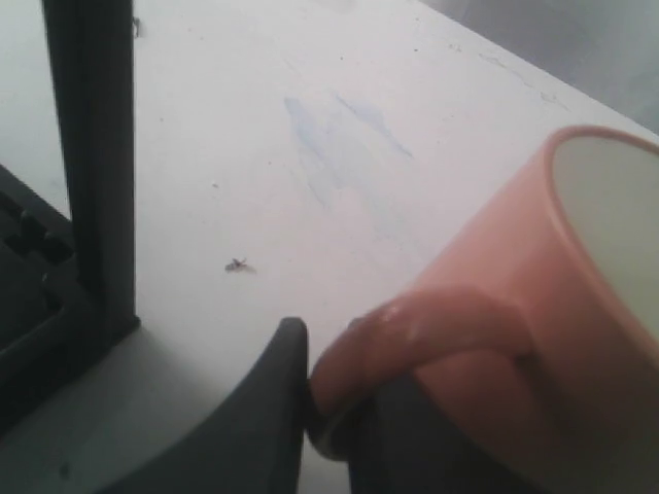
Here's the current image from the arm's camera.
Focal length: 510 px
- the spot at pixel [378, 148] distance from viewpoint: 25cm
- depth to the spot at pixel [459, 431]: 8cm
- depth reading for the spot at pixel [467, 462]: 7cm
